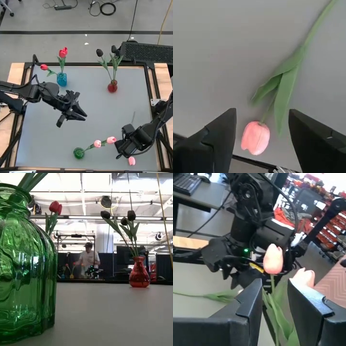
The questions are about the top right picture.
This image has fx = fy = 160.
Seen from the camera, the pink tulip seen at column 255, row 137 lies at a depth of 20.7 cm.
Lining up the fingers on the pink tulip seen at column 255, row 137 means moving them 0.2 cm left and 7.9 cm down.
